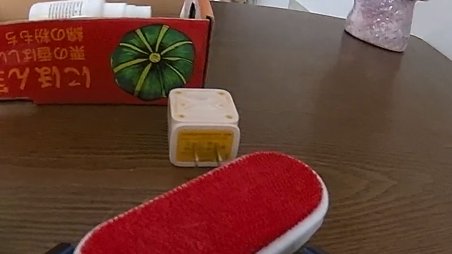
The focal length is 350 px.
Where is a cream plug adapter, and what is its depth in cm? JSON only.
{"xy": [201, 126], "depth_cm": 19.5}
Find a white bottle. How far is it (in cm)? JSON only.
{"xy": [87, 8], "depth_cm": 23.9}
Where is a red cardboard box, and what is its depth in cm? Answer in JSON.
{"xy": [37, 69], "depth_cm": 23.6}
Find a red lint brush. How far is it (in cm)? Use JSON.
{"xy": [197, 232], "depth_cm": 12.8}
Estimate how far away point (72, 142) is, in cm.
22.5
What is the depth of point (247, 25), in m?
0.453
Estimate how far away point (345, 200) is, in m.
0.202
